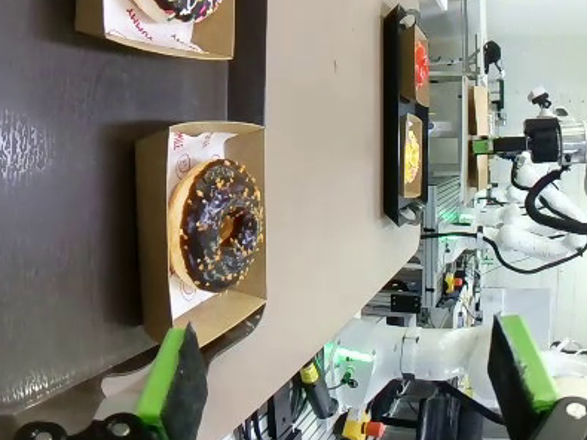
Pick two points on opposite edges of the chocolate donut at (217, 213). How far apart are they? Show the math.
Physical size ≈ 8.9 cm
Edge pixels: (216, 161), (216, 290)
Size in pixels = 290 − 161 = 129 px
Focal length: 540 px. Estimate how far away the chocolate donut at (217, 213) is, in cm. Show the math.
Distance = focal length × physical size ÷ size in pixels = 540 × 8.9 ÷ 129 = 37.3 cm
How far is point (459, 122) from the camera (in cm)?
274.6
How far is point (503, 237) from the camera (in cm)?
287.8
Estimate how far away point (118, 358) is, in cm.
29.4
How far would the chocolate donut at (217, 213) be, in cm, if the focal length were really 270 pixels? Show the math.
Distance = focal length × physical size ÷ size in pixels = 270 × 8.9 ÷ 129 = 18.6 cm
